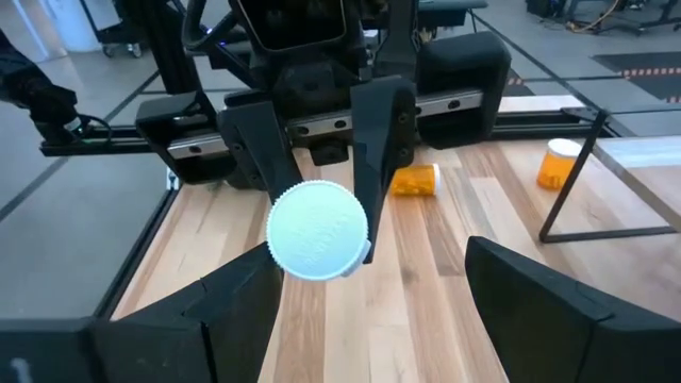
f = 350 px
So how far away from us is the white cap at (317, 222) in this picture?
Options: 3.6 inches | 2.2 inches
3.6 inches
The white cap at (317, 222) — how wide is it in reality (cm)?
2.7 centimeters
